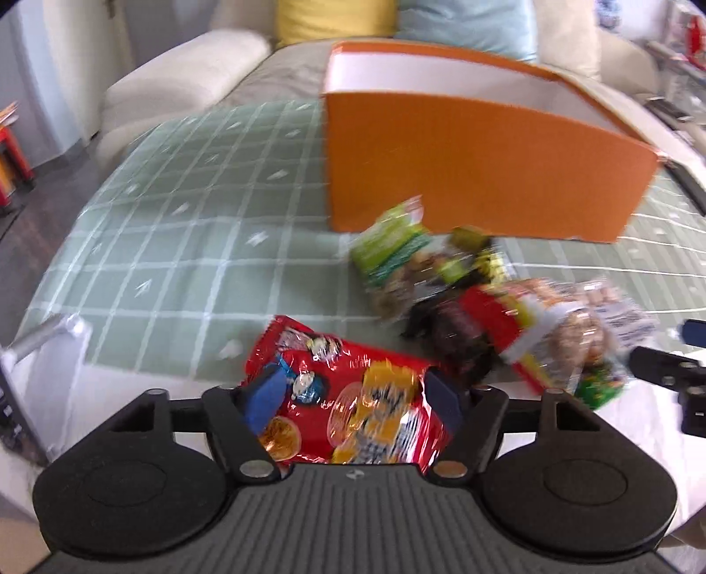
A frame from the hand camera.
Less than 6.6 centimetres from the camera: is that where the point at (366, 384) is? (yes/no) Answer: No
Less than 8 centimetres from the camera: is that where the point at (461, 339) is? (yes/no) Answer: No
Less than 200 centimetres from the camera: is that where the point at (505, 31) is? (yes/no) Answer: Yes
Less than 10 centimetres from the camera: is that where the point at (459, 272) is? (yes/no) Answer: No
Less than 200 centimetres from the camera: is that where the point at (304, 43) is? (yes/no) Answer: Yes
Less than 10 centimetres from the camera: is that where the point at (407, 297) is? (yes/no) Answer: No
